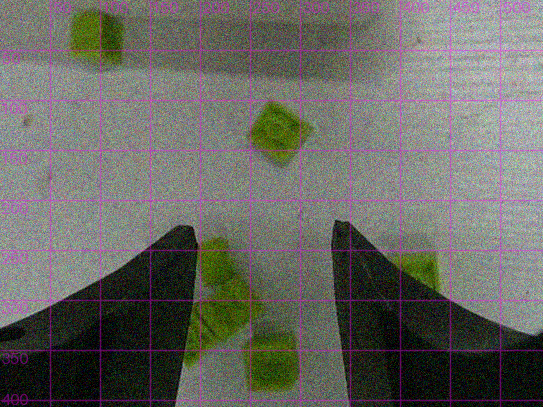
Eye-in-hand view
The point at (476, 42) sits seven inches from the camera.
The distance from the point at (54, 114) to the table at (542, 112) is seven inches.
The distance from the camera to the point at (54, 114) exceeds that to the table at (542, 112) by two inches.
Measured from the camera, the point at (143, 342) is four inches away.
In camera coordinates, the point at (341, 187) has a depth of seven inches.
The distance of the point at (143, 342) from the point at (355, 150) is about four inches.
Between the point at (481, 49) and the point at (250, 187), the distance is four inches.
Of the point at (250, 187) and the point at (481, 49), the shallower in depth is the point at (481, 49).
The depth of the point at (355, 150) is seven inches.
